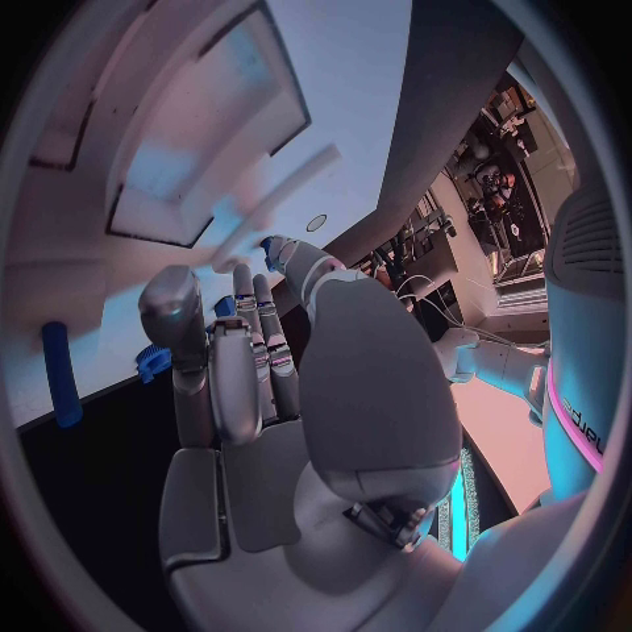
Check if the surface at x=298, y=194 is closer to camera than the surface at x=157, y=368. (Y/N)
Y
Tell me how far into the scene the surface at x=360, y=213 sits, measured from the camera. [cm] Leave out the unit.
21.3
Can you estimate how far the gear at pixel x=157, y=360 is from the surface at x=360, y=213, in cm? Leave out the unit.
29.8
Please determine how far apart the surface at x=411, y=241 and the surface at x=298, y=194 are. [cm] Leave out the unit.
137.0
